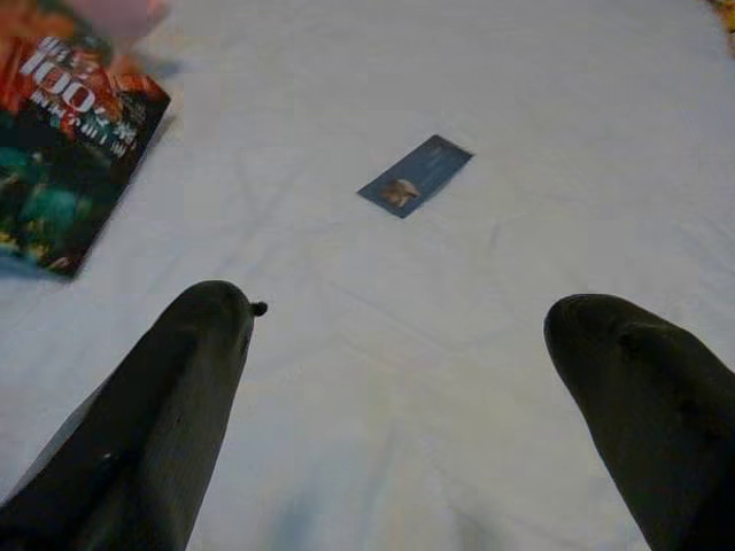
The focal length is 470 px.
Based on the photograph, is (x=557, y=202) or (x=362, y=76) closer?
(x=557, y=202)

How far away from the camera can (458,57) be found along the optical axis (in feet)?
1.825

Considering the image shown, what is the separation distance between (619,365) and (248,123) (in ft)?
1.291

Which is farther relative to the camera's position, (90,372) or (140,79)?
(140,79)

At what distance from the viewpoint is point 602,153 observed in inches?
17.29

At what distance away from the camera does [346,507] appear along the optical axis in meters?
0.215

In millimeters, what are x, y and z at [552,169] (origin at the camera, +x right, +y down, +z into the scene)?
(166, -92, 412)

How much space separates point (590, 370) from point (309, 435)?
0.570 ft

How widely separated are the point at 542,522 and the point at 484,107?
391mm

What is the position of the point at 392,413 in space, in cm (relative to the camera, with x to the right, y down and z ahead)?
(1.4, 7.3, 24.3)

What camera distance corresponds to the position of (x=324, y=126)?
42.2 cm

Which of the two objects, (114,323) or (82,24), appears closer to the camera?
(114,323)

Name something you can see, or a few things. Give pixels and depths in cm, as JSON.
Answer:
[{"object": "blue card", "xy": [415, 175], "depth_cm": 38.5}]

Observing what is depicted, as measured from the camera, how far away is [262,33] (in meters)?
0.549

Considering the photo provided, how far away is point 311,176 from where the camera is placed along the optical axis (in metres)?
0.370

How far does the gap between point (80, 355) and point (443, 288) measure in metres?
0.213

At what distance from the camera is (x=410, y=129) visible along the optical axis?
1.425ft

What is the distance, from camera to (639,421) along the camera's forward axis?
74mm
